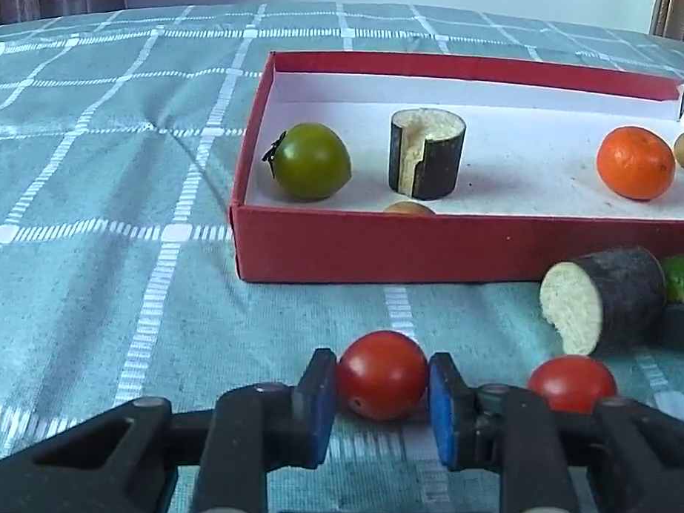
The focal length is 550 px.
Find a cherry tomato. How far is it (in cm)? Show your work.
Pixel: (383, 374)
Edges: (382, 331), (382, 422)
Size in the image = 422 − 331 = 91 px
Actual size ≈ 2.6 cm
Distance from the camera = focal length × actual size / size in the image = 550 × 2.6 / 91 = 15.7 cm
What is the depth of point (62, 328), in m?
0.175
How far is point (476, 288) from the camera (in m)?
0.218
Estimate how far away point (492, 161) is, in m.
0.307
